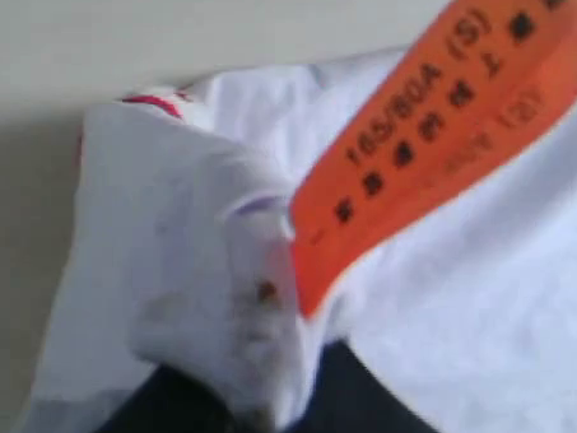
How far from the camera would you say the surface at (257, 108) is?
309 millimetres
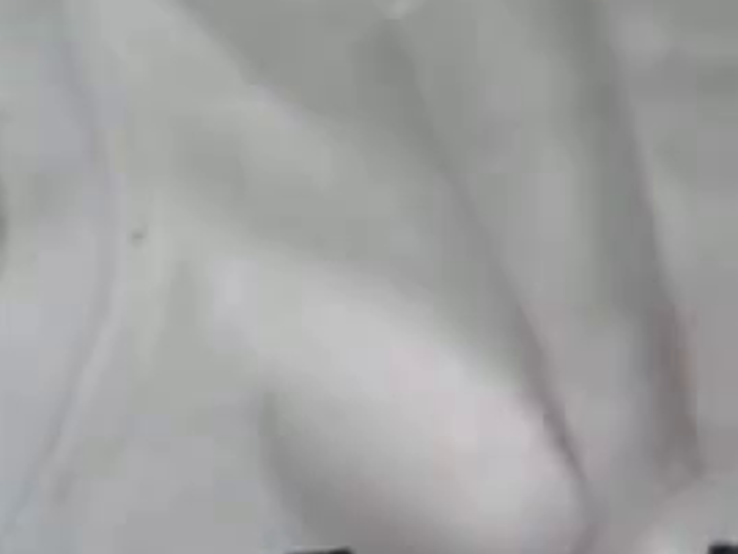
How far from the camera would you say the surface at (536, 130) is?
209 millimetres
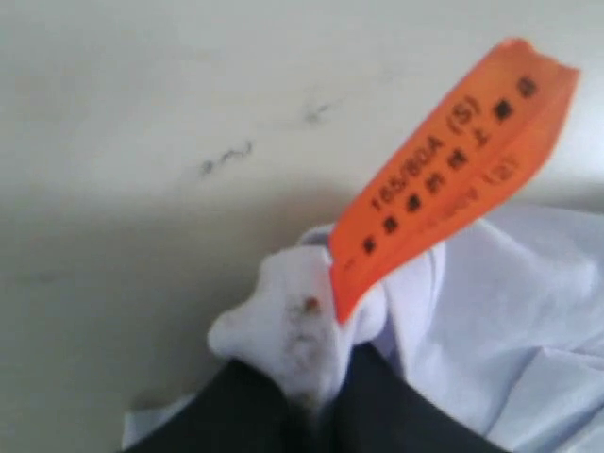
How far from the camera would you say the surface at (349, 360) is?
84 millimetres
